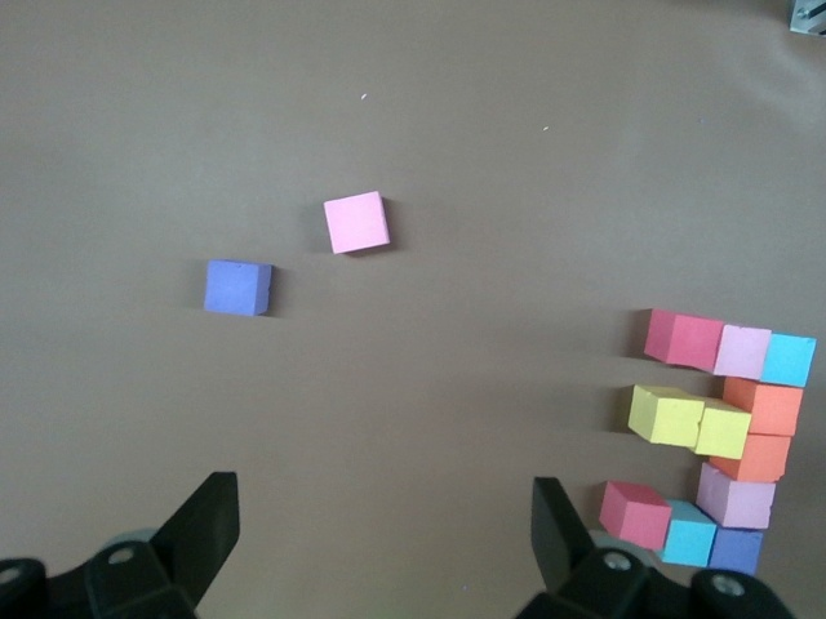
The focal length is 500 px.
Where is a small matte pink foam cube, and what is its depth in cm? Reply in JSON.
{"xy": [635, 515], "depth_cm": 62.5}
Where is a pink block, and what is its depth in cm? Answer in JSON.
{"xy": [680, 338], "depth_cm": 59.6}
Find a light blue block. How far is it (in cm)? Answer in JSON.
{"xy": [236, 284], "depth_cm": 58.0}
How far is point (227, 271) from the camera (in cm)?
57.8
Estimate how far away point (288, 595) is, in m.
0.69
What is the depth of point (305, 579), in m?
0.69
